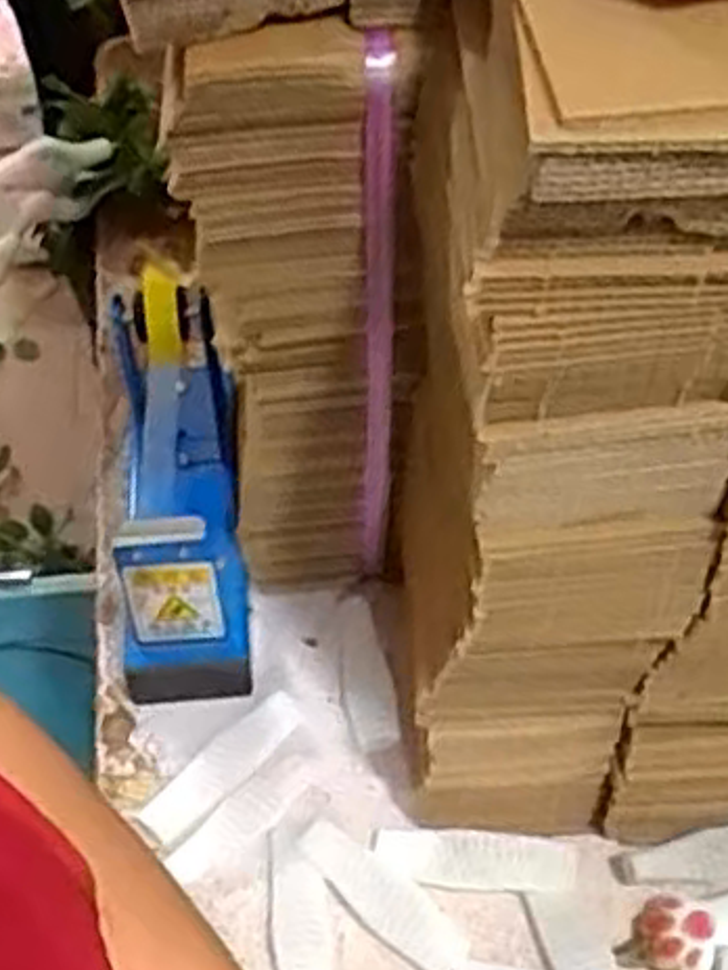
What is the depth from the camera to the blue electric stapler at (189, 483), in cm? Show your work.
Opposite edges: (150, 263), (192, 699)
Real size parallel to the image plane ≈ 21.8 cm
Size in the image = √((192 - 150)² + (699 - 263)²) = 438 px
Focal length ≈ 1240 px
Depth = focal length · real size / size in the image = 1240 · 21.8 / 438 = 61.7 cm
